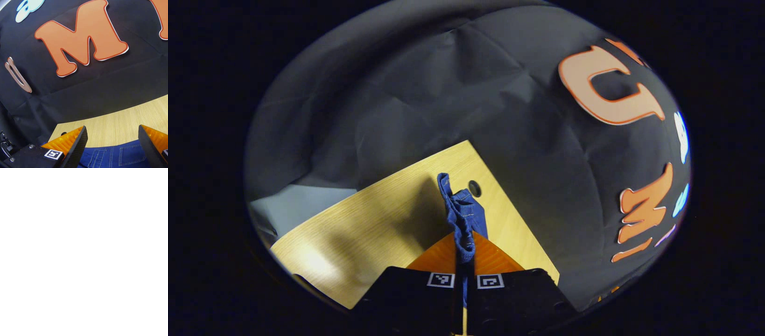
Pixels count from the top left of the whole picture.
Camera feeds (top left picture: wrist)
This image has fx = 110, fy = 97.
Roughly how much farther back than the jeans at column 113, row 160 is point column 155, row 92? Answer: 20.2 cm
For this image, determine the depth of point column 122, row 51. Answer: 38.5 cm
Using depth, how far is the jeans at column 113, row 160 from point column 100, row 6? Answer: 69.1 cm
